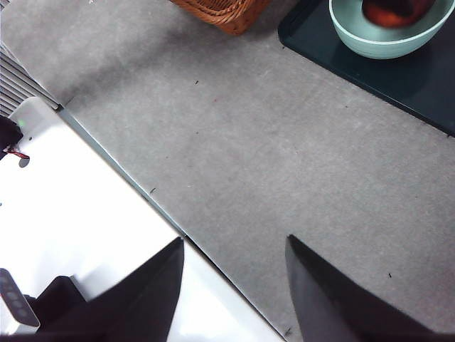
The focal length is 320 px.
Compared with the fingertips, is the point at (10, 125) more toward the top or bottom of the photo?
top
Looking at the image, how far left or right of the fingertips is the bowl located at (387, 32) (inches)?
7.0 inches to the right
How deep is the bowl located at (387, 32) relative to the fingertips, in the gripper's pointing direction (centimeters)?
around 30.1 centimeters
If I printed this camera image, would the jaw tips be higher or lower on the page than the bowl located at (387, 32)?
lower
